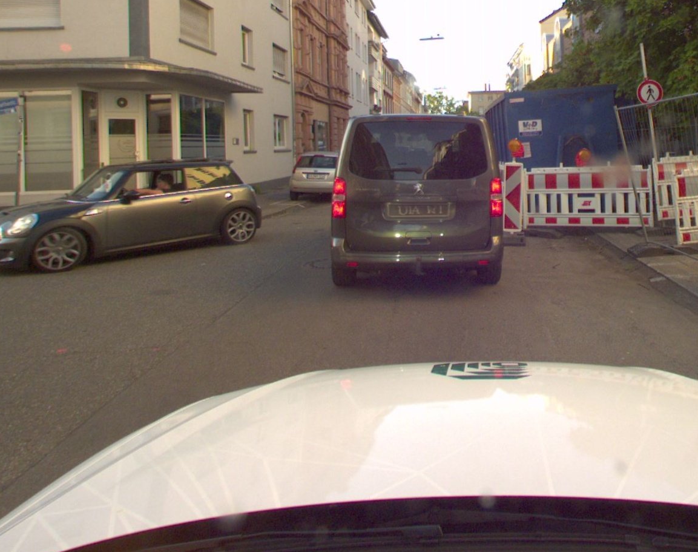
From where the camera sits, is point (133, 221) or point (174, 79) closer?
point (133, 221)

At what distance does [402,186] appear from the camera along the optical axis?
5893mm

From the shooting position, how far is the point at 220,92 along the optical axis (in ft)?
59.7

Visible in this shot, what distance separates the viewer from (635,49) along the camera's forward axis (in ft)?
28.7

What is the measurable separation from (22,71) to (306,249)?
9.27 metres

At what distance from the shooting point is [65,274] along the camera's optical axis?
8.51 m

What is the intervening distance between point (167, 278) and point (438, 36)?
26.2 meters

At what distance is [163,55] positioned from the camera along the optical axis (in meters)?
14.8

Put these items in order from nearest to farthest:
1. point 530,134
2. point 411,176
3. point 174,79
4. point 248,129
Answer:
point 411,176 → point 530,134 → point 174,79 → point 248,129

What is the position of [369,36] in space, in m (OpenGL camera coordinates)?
(1.73, 21.13, -51.17)

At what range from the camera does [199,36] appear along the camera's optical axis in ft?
55.9

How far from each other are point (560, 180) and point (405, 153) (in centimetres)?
465

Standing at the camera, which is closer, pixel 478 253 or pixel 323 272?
pixel 478 253

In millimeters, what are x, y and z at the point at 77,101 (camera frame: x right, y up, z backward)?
(-6050, 3988, -14431)

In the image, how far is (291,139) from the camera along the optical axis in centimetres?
2575

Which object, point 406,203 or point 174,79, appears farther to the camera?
point 174,79

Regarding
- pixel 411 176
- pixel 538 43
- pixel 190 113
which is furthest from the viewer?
pixel 538 43

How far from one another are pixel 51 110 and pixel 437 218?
1199 cm

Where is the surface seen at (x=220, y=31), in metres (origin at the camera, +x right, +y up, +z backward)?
(-3.89, 7.33, -18.05)

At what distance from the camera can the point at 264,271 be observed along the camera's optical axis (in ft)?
25.3

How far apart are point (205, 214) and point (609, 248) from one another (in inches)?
243

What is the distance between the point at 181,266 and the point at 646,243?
6.13 metres

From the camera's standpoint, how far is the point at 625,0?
8.90 m
